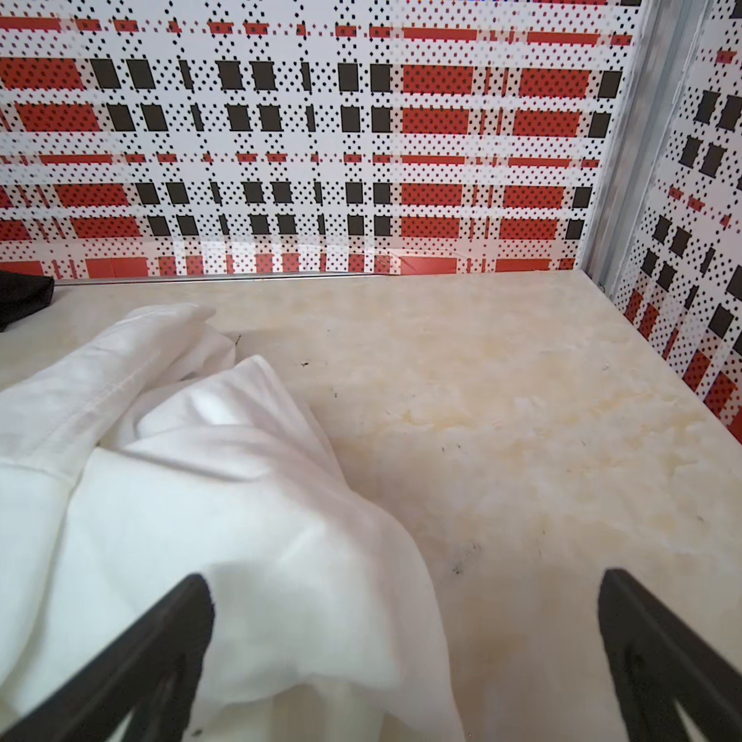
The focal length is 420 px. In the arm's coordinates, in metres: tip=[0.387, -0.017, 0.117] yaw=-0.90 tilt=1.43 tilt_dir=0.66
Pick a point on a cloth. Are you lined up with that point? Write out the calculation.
Cloth: at (0, 537)
Where the gripper would land if lowered vertically: below the picture
Gap right in the picture ~ -0.105 m
Gap up in the picture ~ 0.018 m
Picture right, in the arm's axes = (cos(yaw), sin(yaw)) = (cos(-0.90), sin(-0.90)) = (0.622, -0.783)
Picture up, in the arm's axes = (-sin(yaw), cos(yaw)) = (0.783, 0.622)
Move = gap right * picture right + gap up * picture up = -0.105 * (0.622, -0.783) + 0.018 * (0.783, 0.622) = (-0.051, 0.093) m
New position = tip + move = (0.387, -0.017) + (-0.051, 0.093) = (0.336, 0.076) m
Distance to move = sqrt((-0.051)**2 + 0.093**2) = 0.106 m
Lined up (within 0.02 m)? 0.106 >= 0.02, so no
